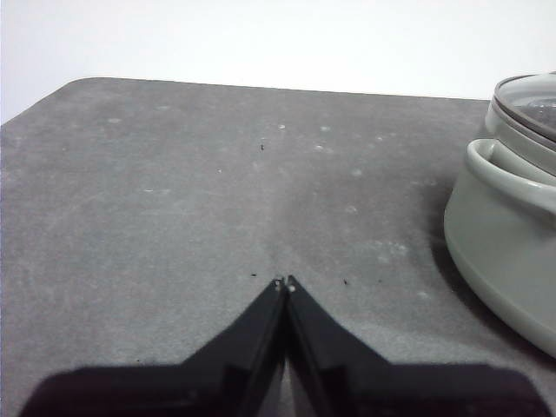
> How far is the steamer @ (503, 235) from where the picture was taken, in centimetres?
Estimated at 25 cm.
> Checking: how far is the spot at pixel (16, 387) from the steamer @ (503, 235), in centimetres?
I'd say 30 cm.
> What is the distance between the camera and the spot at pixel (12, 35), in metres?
It's roughly 0.67 m from the lens.
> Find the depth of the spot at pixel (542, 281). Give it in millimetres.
Maybe 229 mm.
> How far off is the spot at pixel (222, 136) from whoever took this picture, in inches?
About 21 in from the camera.
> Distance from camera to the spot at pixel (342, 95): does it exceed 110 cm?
no
